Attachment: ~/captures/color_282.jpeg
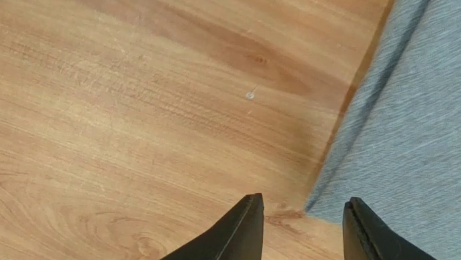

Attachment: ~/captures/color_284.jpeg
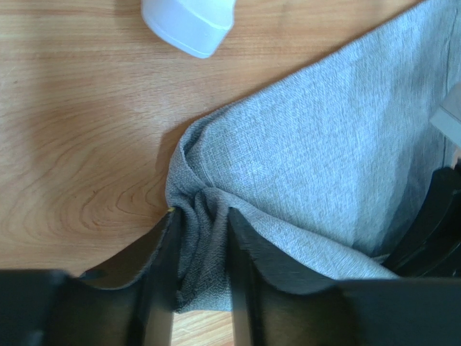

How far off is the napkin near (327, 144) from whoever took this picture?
approximately 0.188 m

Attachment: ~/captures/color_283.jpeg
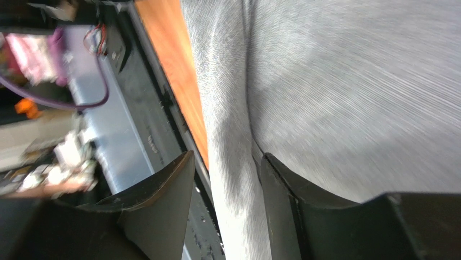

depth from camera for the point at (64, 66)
approximately 0.688 m

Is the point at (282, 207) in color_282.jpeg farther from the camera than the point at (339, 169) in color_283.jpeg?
yes

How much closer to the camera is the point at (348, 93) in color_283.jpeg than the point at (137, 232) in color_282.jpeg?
0.085 m

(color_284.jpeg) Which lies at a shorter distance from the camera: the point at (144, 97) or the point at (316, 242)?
the point at (144, 97)

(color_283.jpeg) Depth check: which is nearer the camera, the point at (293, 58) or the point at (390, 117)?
the point at (390, 117)

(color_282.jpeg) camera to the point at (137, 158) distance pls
approximately 0.199 m

